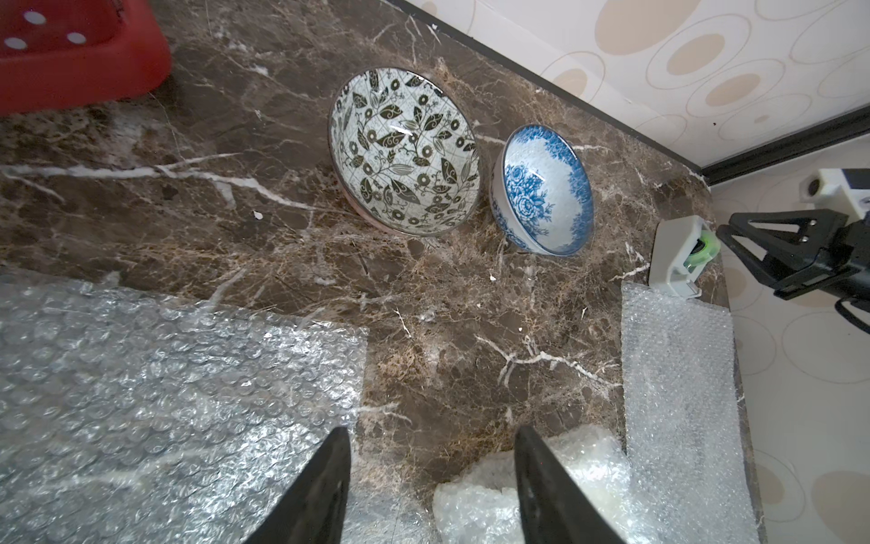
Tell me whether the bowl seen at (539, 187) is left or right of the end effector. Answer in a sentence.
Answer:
To center on the bowl seen at (539, 187), the arm must translate right.
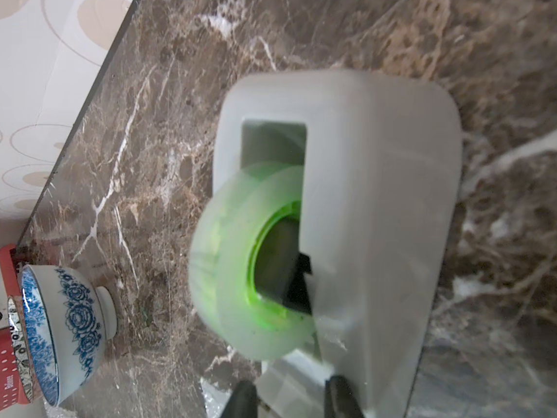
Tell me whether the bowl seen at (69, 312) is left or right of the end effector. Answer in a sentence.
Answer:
To center on the bowl seen at (69, 312), the arm must translate left.
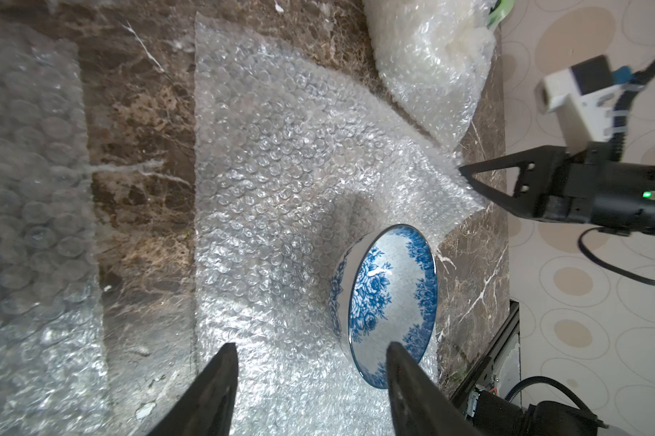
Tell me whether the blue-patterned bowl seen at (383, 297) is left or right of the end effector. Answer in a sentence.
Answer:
To center on the blue-patterned bowl seen at (383, 297), the arm must translate right.
